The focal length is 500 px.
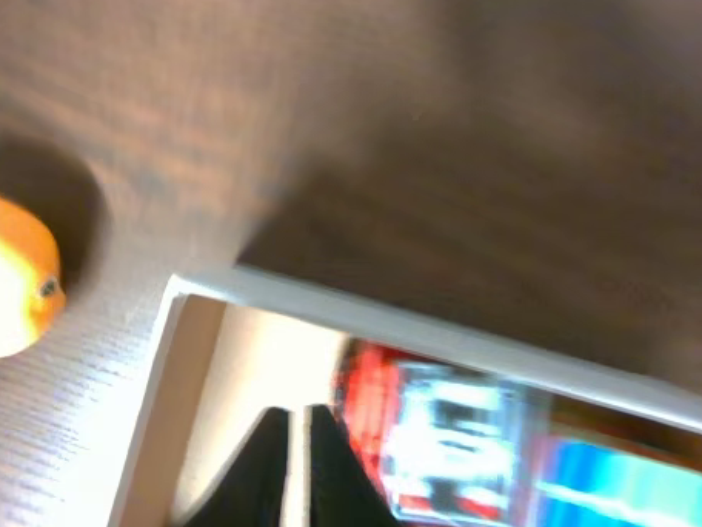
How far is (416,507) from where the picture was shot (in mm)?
165

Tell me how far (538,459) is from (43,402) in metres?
0.20

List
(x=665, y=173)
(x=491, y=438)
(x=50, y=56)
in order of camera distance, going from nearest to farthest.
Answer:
(x=491, y=438)
(x=50, y=56)
(x=665, y=173)

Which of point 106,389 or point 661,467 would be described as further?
point 106,389

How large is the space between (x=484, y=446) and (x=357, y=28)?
17.6 cm

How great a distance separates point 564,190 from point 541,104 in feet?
0.13

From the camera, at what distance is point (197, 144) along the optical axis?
214mm

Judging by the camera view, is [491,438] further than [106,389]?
No

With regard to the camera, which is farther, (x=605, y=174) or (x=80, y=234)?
(x=605, y=174)

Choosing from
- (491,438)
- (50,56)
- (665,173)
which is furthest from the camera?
(665,173)

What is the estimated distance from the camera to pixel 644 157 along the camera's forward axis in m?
0.23

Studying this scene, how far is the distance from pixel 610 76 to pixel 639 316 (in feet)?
0.35

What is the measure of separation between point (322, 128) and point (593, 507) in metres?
0.17

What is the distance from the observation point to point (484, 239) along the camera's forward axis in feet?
0.74

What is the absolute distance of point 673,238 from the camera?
0.23 m

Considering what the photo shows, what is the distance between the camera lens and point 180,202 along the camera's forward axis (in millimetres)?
214

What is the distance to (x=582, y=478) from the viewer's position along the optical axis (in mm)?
175

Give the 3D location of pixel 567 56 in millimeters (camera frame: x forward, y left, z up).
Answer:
(230, -94, 91)

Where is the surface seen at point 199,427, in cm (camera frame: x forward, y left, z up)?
(21.4, 6.7, -7.2)

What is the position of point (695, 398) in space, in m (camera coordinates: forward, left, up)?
(0.237, -0.150, -0.059)

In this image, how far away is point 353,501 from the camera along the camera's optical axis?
2.48 inches

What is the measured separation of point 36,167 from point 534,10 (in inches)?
9.12

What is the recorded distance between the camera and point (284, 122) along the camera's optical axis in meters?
0.22
